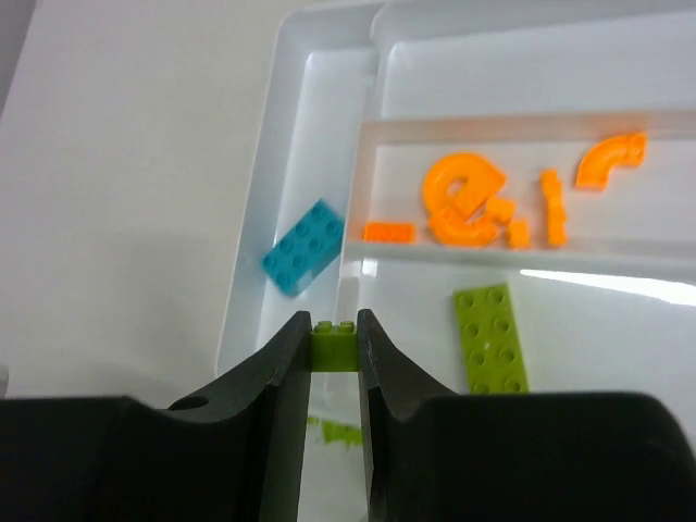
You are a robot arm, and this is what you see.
<question>With the gripper camera view in mind, would the small square teal-blue plastic brick at x=306, y=250 be wider than 2.7 inches?
[1] No [2] Yes</question>
<answer>[1] No</answer>
<question>right or left: where does the small square teal-blue plastic brick at x=306, y=250 have to go to get to the lime green brick at x=494, y=363?
[1] right [2] left</question>
<answer>[1] right</answer>
<question>To put the small square teal-blue plastic brick at x=306, y=250 at the lime green brick at x=494, y=363, which way in the frame must it move? Pick up or down.
[1] down [2] up</question>
<answer>[1] down</answer>
